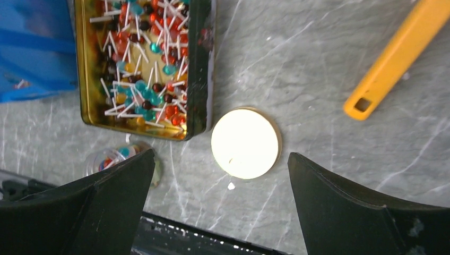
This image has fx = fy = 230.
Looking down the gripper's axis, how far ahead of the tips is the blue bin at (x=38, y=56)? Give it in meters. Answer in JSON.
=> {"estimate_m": 0.19}
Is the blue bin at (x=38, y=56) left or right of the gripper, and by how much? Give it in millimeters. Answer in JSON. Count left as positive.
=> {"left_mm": 255}
